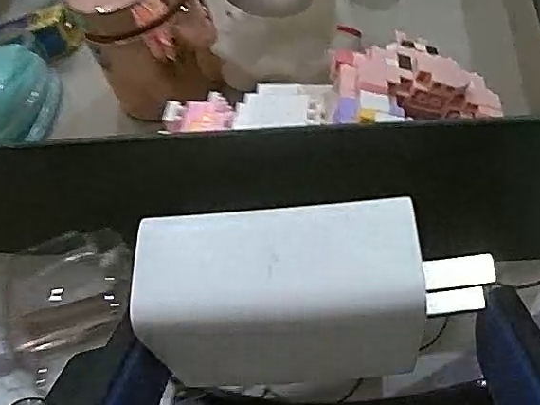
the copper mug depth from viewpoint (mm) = 172
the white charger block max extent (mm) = 48
